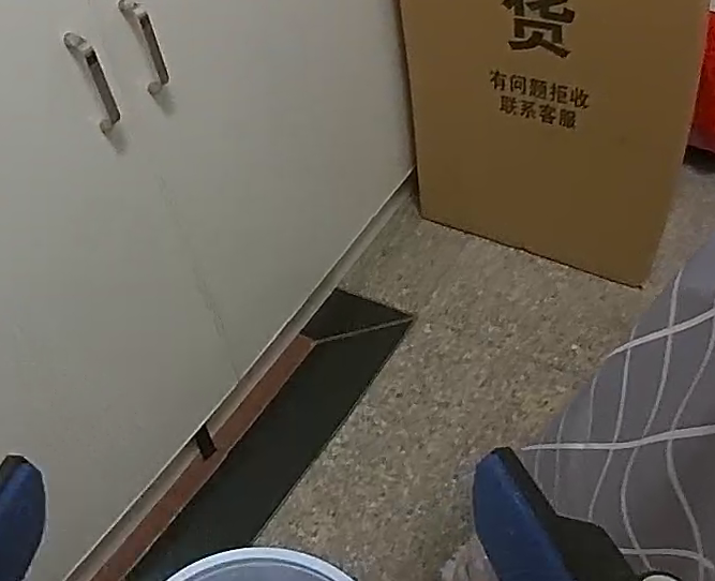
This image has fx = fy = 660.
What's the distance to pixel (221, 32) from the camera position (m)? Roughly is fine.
0.68 m from the camera.
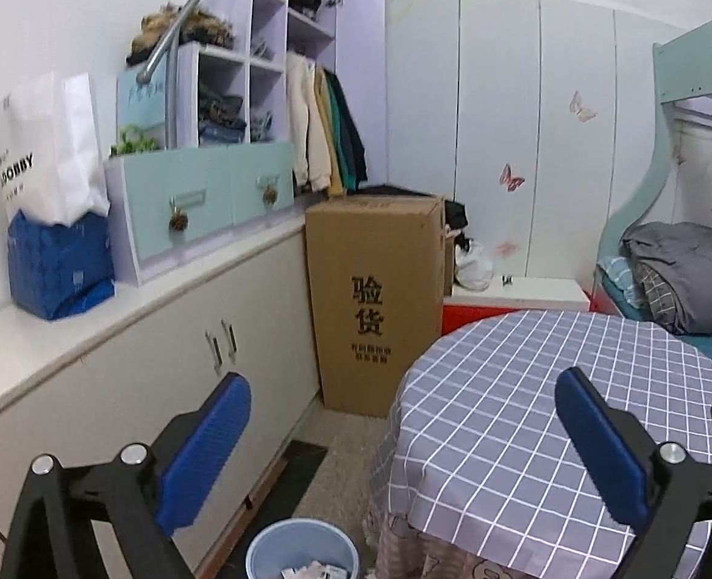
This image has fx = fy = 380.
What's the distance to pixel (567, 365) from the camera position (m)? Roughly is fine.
0.53 m from the camera.
